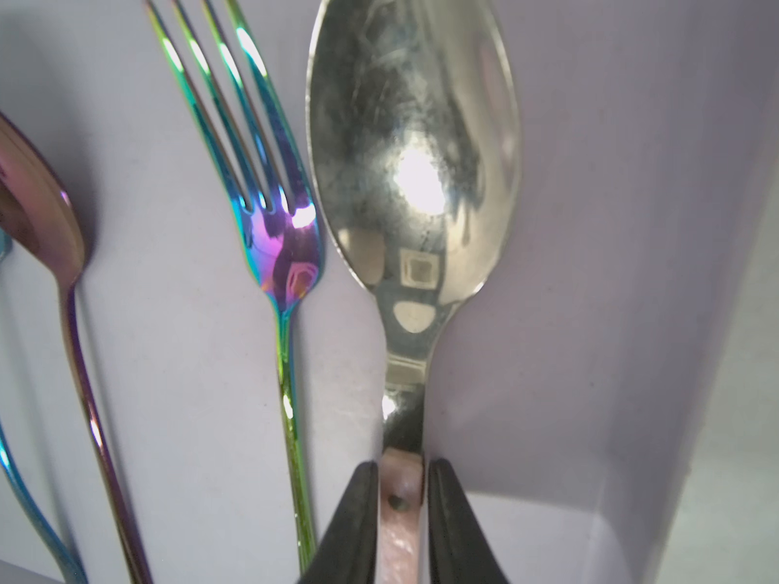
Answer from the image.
How far in front of the tool tip does the iridescent fork located at (271,205) sit along the approach axis, ignoring sideways offset in millimeters? Return JSON.
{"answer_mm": 22}

L/R offset to the iridescent fork located at (271,205) from the tips in millimeters? Return JSON. Count right as positive.
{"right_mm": -35}

In the gripper's own frame, what's the up/down move from the current aim to the iridescent fork located at (271,205) in millimeters? Return JSON. Count down as positive.
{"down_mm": -69}

